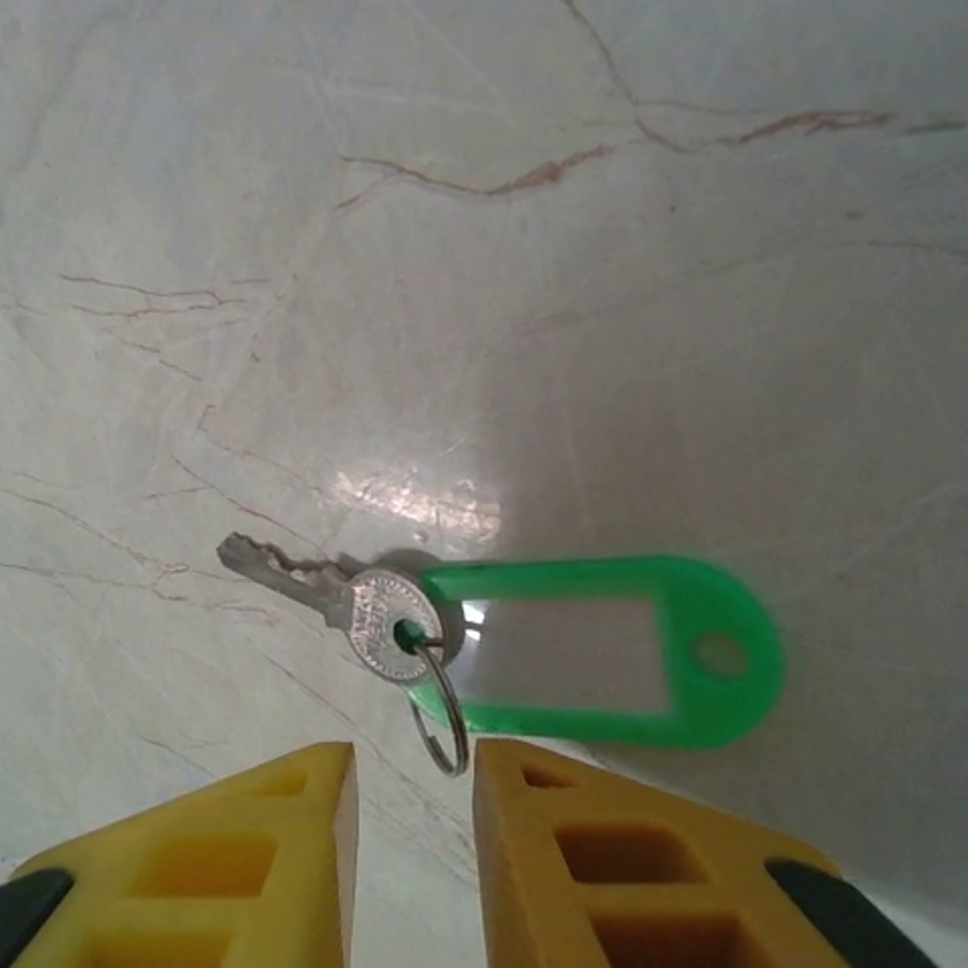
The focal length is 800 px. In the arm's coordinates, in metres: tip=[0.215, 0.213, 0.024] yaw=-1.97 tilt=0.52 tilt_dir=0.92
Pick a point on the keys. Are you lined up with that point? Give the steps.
Keys: at (339, 591)
Where the gripper would land: (466, 717)
Error right in the image ≈ -0.019 m
Error up in the image ≈ 0.015 m
Image right, in the arm's axes = (cos(yaw), sin(yaw)) = (cos(-1.97), sin(-1.97)) = (-0.389, -0.921)
Image up, in the arm's axes = (-sin(yaw), cos(yaw)) = (0.921, -0.389)
Move = error right · image right + error up · image up = -0.019 · (-0.389, -0.921) + 0.015 · (0.921, -0.389) = (0.021, 0.012) m
Target = tip + move = (0.215, 0.213) + (0.021, 0.012) = (0.236, 0.225) m
Length of the move = √(0.021² + 0.012²) = 0.024 m
Lined up (within 0.02 m)? 0.024 ≥ 0.02, so no
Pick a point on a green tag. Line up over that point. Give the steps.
Green tag: at (612, 650)
Where the gripper would land: (466, 717)
Error right in the image ≈ 0.018 m
Error up in the image ≈ 0.015 m
Image right, in the arm's axes = (cos(yaw), sin(yaw)) = (cos(-1.97), sin(-1.97)) = (-0.389, -0.921)
Image up, in the arm's axes = (-sin(yaw), cos(yaw)) = (0.921, -0.389)
Move = error right · image right + error up · image up = 0.018 · (-0.389, -0.921) + 0.015 · (0.921, -0.389) = (0.007, -0.022) m
Target = tip + move = (0.215, 0.213) + (0.007, -0.022) = (0.222, 0.191) m
Length of the move = √(0.007² + (-0.022)²) = 0.023 m
Lined up to begin with (within 0.02 m)? 0.023 ≥ 0.02, so no
